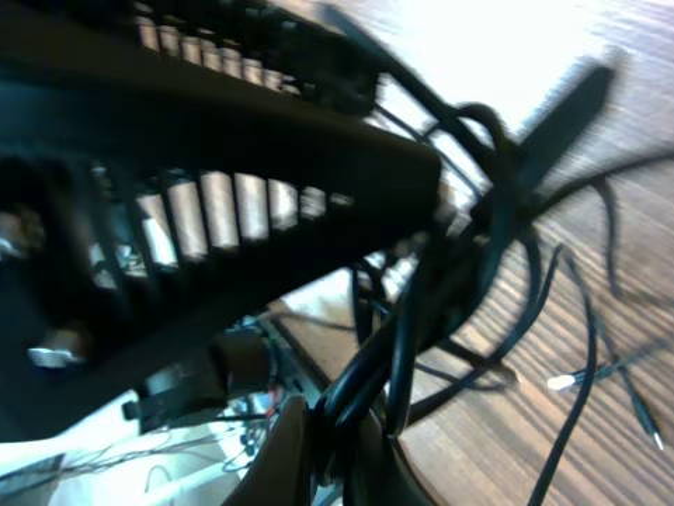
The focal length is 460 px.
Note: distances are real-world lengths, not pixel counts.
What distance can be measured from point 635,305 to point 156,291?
0.291 metres

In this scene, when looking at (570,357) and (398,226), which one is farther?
(570,357)

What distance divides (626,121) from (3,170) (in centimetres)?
31.7

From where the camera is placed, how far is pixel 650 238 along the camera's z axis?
26.8 cm

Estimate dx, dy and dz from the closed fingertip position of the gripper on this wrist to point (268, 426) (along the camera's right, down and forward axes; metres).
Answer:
(-0.062, 0.127, 0.327)

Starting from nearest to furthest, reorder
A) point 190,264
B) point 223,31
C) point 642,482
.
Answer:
point 190,264 → point 223,31 → point 642,482

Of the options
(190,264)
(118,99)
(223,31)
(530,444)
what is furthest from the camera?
(530,444)

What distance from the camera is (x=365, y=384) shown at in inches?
3.36

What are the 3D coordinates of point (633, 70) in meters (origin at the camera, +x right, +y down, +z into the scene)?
(0.177, -0.109, 0.271)

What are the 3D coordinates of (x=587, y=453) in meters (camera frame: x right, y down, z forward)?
(0.160, 0.128, 0.291)

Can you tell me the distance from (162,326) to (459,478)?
343mm

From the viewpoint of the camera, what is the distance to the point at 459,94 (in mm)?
341

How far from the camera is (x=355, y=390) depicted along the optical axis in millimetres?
86

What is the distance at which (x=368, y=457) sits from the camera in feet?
0.220

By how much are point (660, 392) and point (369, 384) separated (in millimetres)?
263

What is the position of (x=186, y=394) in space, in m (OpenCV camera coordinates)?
(-0.110, 0.103, 0.330)

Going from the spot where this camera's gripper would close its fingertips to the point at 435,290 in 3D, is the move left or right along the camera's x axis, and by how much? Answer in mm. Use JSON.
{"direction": "right", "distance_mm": 20}

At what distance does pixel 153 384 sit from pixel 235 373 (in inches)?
3.07

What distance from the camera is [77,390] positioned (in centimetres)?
6.8

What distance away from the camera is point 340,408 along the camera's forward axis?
0.283 feet

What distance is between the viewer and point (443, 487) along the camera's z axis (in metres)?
0.357

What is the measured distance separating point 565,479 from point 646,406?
0.240 feet

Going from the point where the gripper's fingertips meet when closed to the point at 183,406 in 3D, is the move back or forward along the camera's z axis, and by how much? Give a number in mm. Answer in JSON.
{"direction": "forward", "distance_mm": 229}

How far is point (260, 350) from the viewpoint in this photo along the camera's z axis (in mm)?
421

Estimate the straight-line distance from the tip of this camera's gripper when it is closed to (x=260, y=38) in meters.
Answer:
0.081

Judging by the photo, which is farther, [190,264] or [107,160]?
[190,264]
